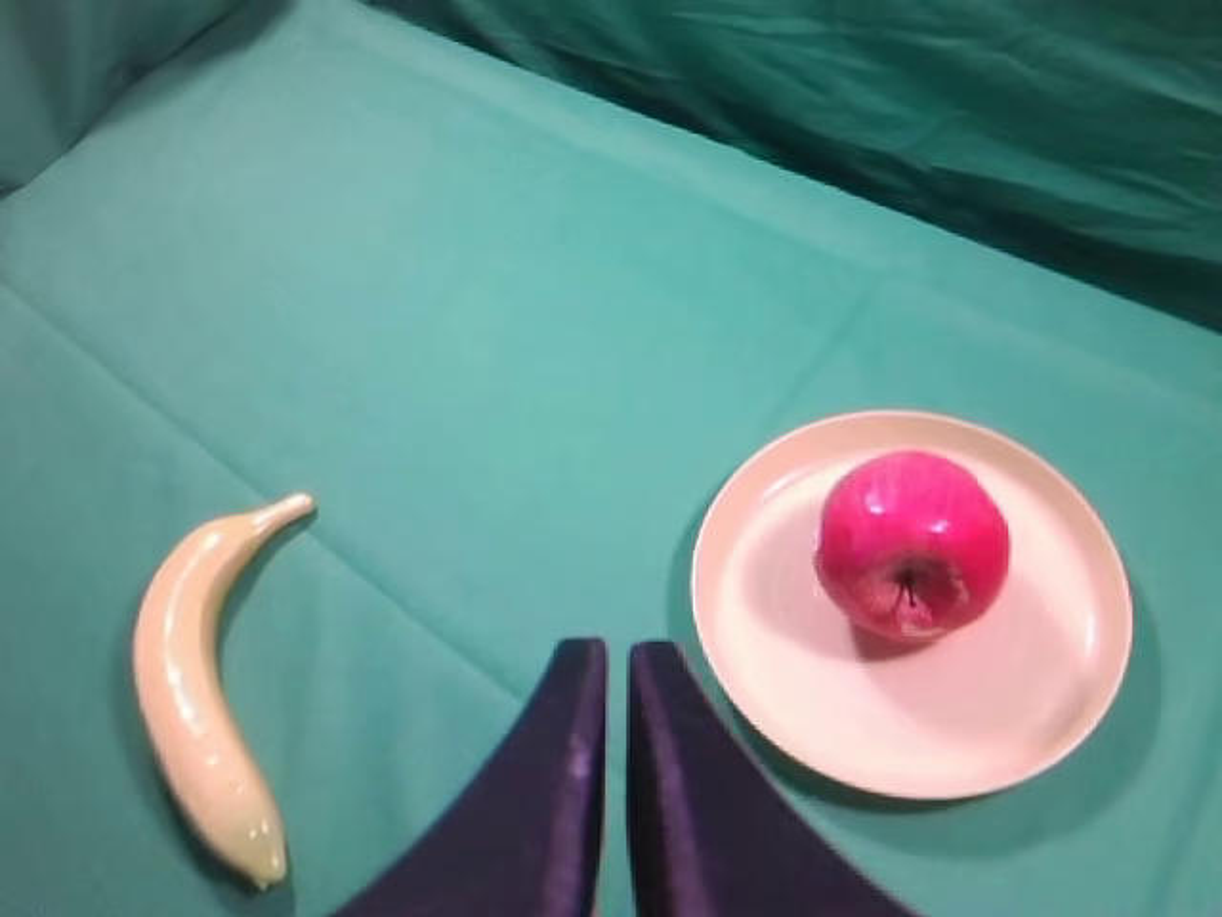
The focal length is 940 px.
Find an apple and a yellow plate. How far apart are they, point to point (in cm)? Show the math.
Apple: pixel (915, 545), depth ≈ 37.2 cm
Yellow plate: pixel (993, 726), depth ≈ 39.9 cm
Gap in the image plane ≈ 8.9 cm
Depth gap = 39.9 - 37.2 = 2.7 cm
Total distance = √(gap in the image plane² + depth gap²) = √(8.9² + 2.7²) = 9.3 cm
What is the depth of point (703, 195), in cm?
61.2
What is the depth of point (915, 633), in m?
0.402
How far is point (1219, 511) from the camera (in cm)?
44.7
